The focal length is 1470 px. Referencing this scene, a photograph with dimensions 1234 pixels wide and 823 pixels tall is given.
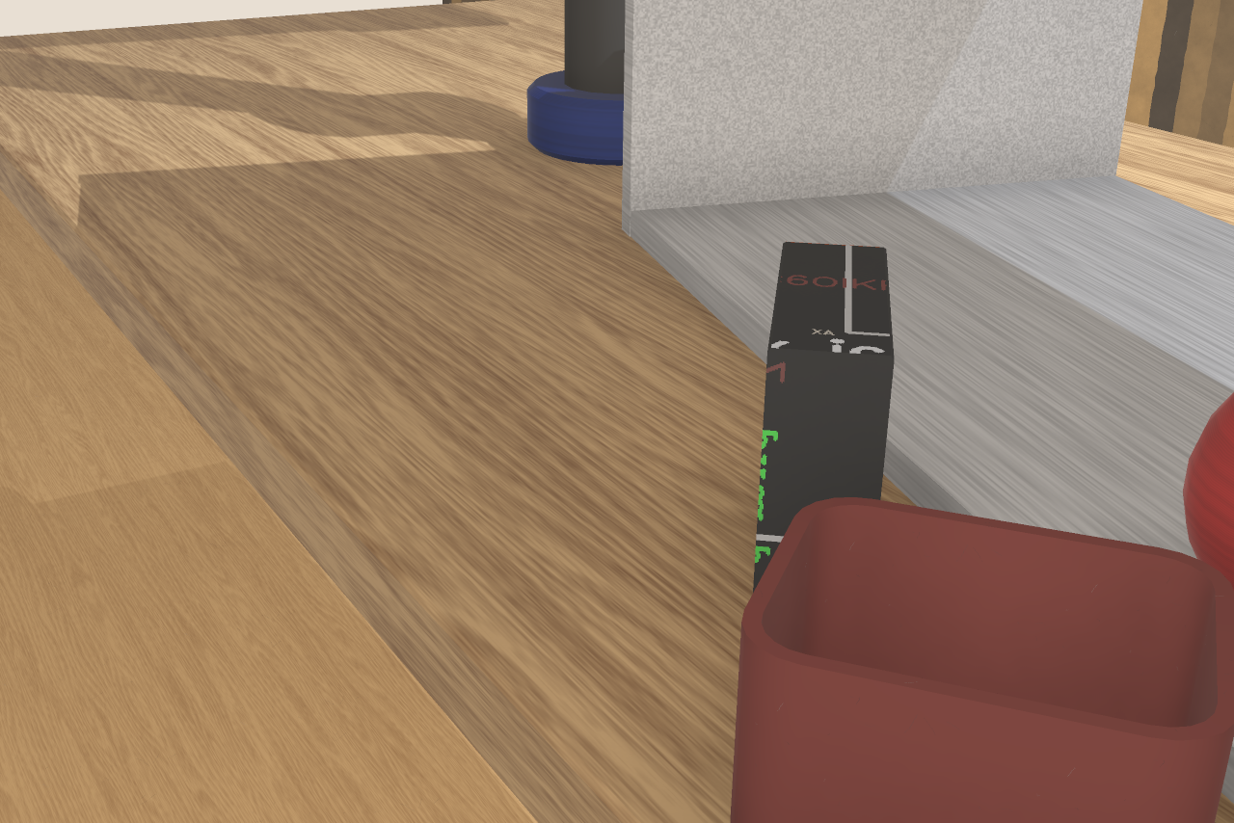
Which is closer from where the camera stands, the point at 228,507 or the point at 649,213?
the point at 649,213

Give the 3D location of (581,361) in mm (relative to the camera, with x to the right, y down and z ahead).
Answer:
(-13, -18, 533)

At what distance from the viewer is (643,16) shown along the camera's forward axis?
0.635m

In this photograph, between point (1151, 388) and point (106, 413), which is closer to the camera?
point (1151, 388)

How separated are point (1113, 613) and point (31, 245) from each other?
3.790 m

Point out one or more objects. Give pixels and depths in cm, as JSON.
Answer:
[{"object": "tray", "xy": [987, 637], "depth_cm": 32.8}]

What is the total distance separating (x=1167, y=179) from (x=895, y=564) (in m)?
0.531

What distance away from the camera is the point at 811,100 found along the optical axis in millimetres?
674

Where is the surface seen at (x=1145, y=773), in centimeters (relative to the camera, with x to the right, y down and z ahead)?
(9.1, 6.2, 25.2)

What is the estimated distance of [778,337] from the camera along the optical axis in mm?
345

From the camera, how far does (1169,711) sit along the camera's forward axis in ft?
1.037

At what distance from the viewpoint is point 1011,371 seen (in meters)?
0.498

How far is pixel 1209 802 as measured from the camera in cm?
25.7

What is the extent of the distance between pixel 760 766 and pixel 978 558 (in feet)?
0.244

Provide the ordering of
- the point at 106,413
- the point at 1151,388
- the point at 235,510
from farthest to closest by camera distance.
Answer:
the point at 106,413 → the point at 235,510 → the point at 1151,388

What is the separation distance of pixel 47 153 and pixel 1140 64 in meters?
2.894

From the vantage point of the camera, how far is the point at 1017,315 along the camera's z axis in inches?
21.61

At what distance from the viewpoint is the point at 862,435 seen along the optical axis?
344 mm
